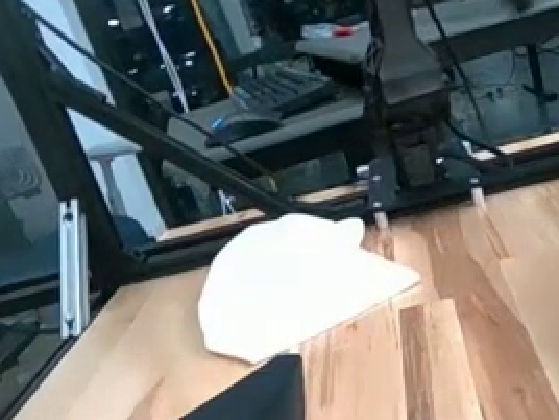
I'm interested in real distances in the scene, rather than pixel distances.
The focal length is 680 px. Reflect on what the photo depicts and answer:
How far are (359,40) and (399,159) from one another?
696 mm

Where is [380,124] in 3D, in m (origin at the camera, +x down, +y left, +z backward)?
(-0.090, -0.109, -0.719)

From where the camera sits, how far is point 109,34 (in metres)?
3.644

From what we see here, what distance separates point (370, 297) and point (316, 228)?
0.107 meters

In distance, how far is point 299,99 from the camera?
4.033ft

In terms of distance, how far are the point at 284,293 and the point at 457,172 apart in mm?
261

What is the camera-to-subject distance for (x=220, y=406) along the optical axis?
0.086 metres

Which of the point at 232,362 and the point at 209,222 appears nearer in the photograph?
the point at 232,362

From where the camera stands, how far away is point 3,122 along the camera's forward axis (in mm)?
2867

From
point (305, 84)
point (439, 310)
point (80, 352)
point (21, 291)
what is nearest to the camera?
point (439, 310)

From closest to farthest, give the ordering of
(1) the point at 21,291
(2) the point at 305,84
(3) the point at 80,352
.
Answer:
(3) the point at 80,352
(1) the point at 21,291
(2) the point at 305,84

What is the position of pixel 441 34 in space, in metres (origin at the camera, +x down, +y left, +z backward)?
(-0.287, -0.267, -1.103)

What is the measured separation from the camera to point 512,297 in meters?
0.493

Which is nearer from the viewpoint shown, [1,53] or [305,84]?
[1,53]

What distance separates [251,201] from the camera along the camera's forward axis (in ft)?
2.512

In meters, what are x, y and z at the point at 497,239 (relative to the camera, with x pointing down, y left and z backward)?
(0.026, -0.202, -0.604)

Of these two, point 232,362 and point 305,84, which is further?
point 305,84

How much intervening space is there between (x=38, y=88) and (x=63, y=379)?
29.5 cm

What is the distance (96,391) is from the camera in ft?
1.899

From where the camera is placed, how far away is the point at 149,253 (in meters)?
0.858

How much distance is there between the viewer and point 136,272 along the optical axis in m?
0.816

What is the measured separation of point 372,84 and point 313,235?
0.568ft

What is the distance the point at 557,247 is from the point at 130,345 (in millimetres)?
394
